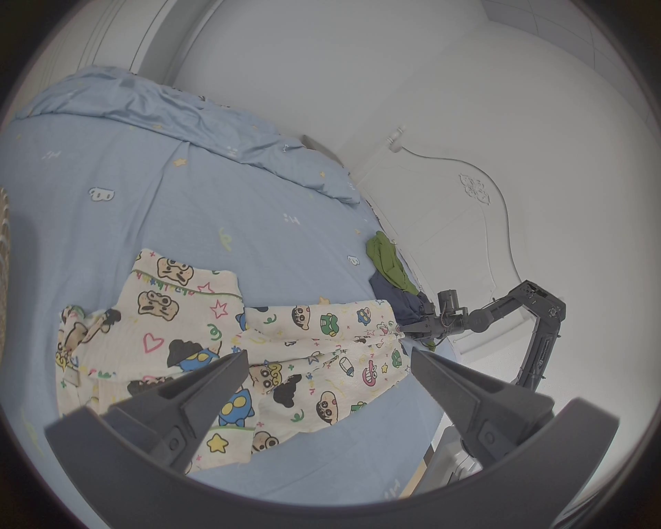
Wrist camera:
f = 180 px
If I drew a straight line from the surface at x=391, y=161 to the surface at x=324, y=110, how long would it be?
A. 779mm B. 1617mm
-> A
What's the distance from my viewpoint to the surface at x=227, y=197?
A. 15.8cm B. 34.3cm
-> B
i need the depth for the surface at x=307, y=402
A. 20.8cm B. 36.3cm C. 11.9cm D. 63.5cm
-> A
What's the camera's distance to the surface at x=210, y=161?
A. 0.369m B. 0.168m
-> A
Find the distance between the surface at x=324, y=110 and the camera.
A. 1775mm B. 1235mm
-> B
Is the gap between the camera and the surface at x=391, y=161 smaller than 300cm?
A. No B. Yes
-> B
